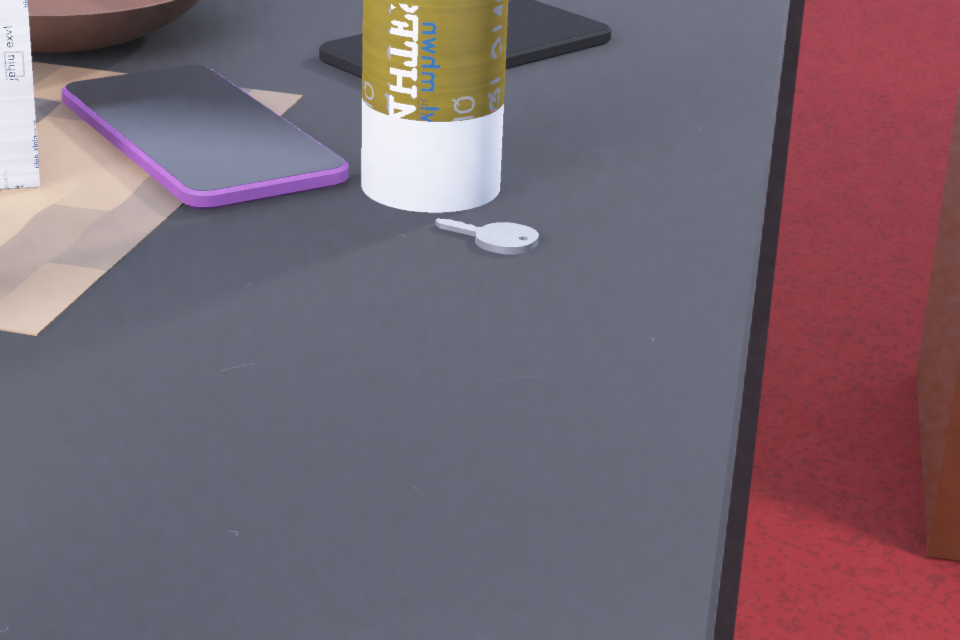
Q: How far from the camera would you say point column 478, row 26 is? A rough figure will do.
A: 77 cm
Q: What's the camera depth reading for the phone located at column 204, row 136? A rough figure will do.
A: 85 cm
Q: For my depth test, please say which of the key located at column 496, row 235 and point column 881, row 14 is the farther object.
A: point column 881, row 14
